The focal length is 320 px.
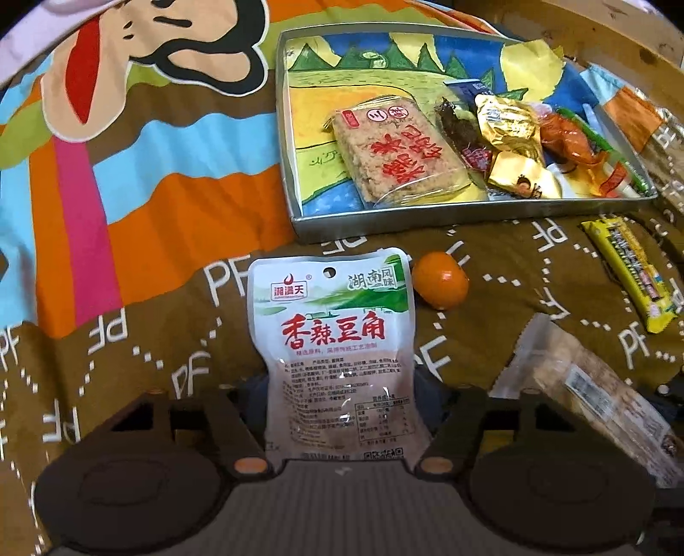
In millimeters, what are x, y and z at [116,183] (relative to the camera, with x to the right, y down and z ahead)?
(-180, -89, 189)

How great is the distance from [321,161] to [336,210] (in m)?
0.047

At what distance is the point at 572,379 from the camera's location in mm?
122

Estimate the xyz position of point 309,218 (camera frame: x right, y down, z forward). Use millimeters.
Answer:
(-21, -45, 178)

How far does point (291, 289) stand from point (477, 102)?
21.8 centimetres

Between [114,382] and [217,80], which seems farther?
[217,80]

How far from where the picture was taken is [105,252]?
179mm

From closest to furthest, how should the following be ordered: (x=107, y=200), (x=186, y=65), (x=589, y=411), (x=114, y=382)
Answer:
(x=589, y=411), (x=114, y=382), (x=107, y=200), (x=186, y=65)

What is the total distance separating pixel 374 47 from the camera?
272 millimetres

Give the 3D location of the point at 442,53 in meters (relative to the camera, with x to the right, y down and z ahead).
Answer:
(0.114, -0.285, 0.277)

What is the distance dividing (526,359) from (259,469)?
139 millimetres

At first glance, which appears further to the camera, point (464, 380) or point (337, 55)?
point (337, 55)

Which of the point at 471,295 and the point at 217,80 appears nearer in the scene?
the point at 471,295

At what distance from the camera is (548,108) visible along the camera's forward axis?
0.763ft

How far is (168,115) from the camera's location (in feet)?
0.663

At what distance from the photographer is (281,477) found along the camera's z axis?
56mm

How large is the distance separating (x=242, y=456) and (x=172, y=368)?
11.7cm

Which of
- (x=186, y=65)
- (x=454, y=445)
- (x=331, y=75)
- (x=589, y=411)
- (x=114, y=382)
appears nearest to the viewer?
(x=454, y=445)

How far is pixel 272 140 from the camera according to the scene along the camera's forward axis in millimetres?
235

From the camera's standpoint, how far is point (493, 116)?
216 mm

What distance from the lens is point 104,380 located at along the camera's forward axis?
14.1 centimetres

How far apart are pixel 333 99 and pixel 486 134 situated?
5.44 inches

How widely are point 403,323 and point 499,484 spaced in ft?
0.395
